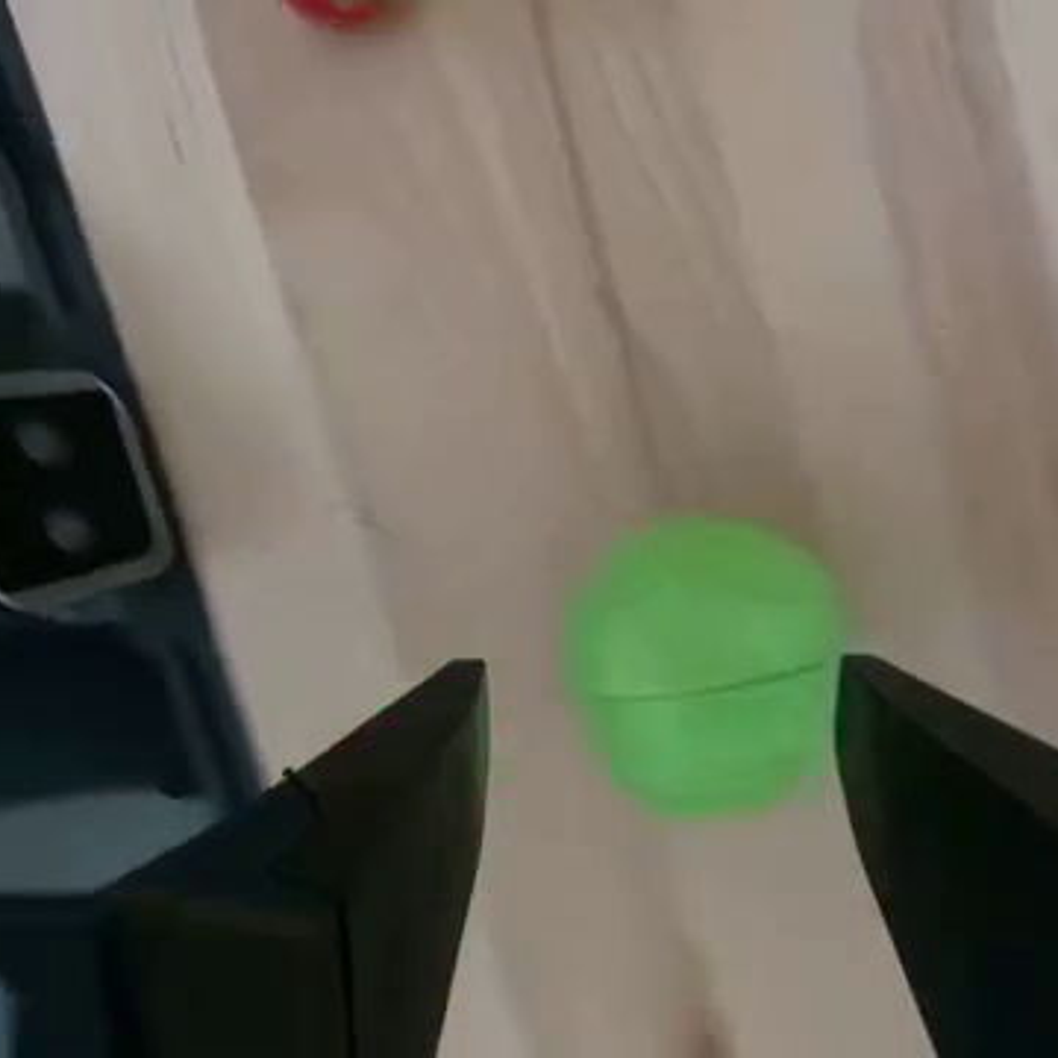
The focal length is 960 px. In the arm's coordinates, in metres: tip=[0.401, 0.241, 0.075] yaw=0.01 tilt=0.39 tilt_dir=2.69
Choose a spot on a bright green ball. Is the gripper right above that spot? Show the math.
Bright green ball: at (703, 630)
Going straight down, the gripper lands at: (723, 613)
Error right in the image: about -0.002 m
Error up in the image: about -0.003 m
Image right, in the arm's axes = (cos(yaw), sin(yaw)) = (cos(0.01), sin(0.01)) = (1.000, 0.010)
Image up, in the arm's axes = (-sin(yaw), cos(yaw)) = (-0.010, 1.000)
Move = error right * image right + error up * image up = -0.002 * (1.000, 0.010) + (-0.003) * (-0.010, 1.000) = (-0.002, -0.003) m
Target = tip + move = (0.401, 0.241) + (-0.002, -0.003) = (0.399, 0.238) m
Distance to move = sqrt((-0.002)^2 + (-0.003)^2) = 0.004 m
Lined up (within 0.02 m)? 0.004 < 0.02, so yes
